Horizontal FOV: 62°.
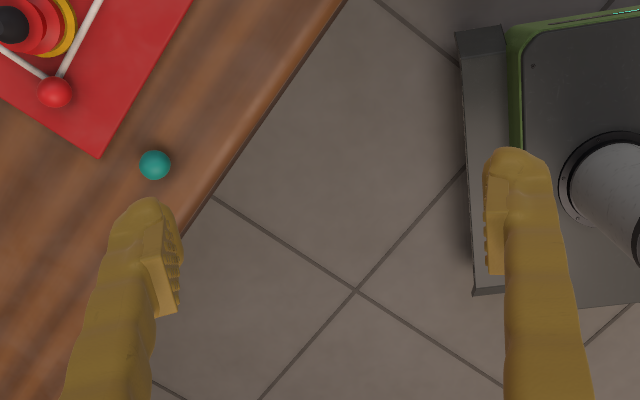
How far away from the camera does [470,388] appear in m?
1.528

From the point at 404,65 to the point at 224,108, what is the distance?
820mm

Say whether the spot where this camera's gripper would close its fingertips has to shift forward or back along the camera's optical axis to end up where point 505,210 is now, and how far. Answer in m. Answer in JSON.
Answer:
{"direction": "back", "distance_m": 0.044}

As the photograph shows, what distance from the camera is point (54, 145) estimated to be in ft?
1.553

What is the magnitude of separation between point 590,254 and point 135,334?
1.145 meters

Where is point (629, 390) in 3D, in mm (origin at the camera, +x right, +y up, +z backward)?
(873, -537, -1511)

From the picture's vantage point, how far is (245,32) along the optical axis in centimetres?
43.2

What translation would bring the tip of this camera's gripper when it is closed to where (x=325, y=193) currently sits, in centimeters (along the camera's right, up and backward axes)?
(1.1, 1.8, -114.6)

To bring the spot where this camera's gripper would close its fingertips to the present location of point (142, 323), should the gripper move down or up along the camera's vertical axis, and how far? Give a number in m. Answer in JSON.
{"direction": "down", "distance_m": 0.025}

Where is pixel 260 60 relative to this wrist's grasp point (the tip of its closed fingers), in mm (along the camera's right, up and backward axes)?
(-51, 117, -266)

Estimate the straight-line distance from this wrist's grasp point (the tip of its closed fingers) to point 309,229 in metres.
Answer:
1.187

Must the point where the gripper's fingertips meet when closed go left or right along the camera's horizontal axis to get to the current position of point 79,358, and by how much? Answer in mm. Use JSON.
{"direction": "left", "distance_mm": 48}

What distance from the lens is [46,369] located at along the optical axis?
1.863 feet

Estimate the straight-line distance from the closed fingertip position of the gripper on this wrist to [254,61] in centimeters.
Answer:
29.6

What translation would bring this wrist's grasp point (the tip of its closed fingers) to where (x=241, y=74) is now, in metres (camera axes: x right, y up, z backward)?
(-0.067, 0.106, -0.271)

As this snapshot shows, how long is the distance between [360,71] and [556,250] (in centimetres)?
113.6

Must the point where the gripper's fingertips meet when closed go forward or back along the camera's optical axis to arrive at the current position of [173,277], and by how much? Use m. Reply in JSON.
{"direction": "back", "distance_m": 0.022}

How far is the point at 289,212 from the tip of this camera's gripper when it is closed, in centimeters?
117.2

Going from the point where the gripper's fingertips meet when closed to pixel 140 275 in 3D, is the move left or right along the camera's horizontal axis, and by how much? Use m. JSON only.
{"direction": "left", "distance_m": 0.048}

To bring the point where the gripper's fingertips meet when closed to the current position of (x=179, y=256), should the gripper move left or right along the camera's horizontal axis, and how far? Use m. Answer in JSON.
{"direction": "left", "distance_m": 0.047}
